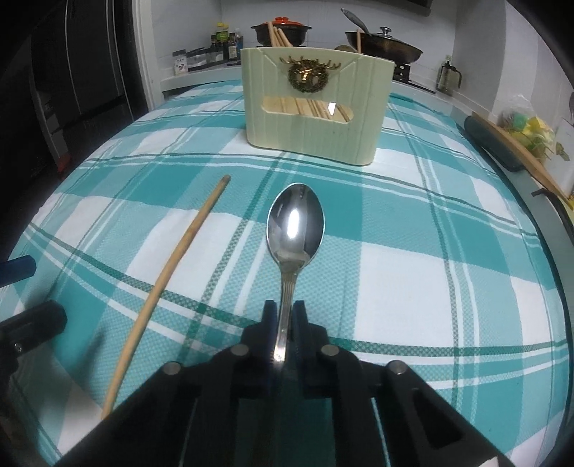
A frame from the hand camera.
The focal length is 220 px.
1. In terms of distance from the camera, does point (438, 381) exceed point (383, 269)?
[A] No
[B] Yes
A
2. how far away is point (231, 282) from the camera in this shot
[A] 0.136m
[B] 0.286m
A
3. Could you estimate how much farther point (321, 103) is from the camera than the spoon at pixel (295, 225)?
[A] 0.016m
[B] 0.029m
B
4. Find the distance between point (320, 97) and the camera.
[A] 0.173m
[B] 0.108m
A
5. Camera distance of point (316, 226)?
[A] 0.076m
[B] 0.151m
B
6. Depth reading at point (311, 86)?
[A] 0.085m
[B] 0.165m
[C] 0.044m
B
